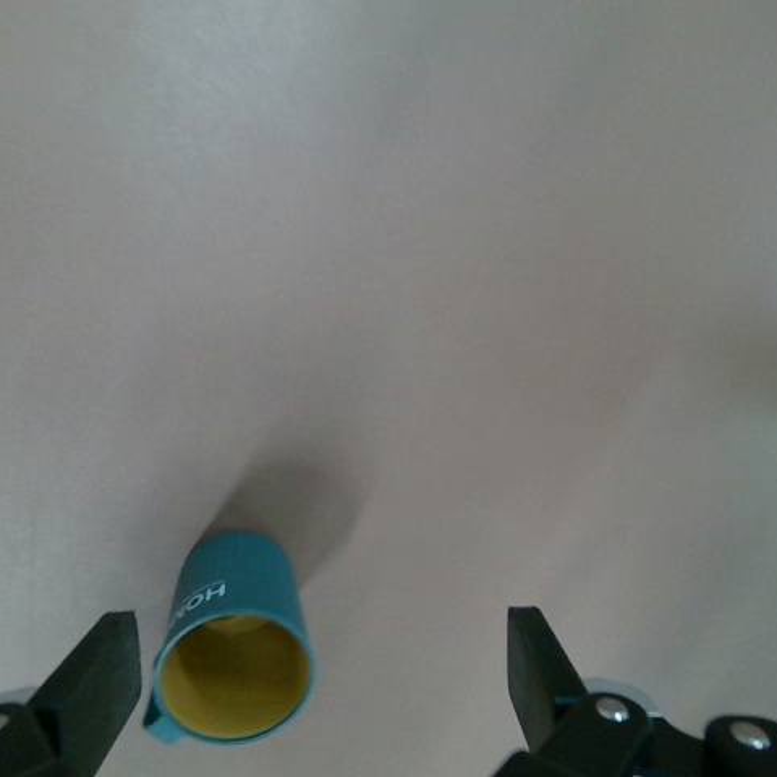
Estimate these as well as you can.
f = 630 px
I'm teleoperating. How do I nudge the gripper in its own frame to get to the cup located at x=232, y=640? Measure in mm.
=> Left by 70 millimeters, then down by 121 millimeters, then forward by 213 millimeters
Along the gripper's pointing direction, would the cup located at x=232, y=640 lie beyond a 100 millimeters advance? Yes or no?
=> Yes
